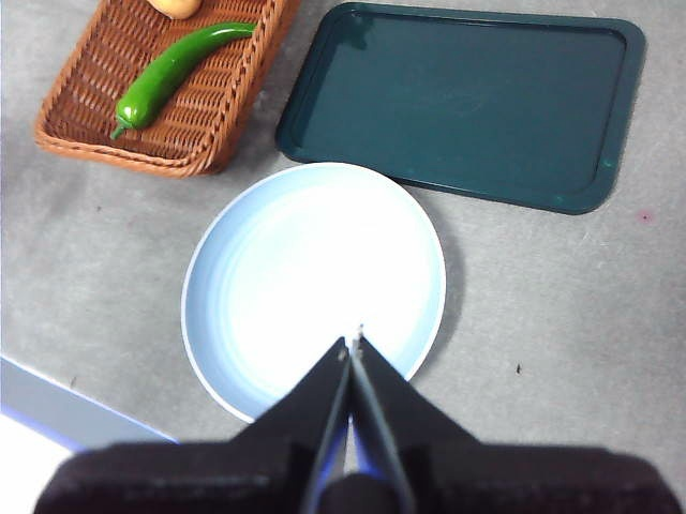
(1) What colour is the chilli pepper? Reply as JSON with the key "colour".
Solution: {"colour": "green"}
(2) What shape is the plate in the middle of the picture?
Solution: The plate is round.
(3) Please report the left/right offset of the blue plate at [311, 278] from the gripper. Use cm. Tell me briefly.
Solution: Best guess: 3.2 centimetres left.
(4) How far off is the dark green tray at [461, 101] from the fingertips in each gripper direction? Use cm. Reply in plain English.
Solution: 8.7 centimetres right, 4.7 centimetres up and 29.9 centimetres forward from the fingertips.
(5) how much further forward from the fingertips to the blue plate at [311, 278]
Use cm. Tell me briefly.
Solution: Approximately 23.8 centimetres.
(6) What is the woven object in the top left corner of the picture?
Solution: A brown wicker basket.
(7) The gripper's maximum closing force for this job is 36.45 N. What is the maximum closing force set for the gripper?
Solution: The maximum closing force is 36.45 N.
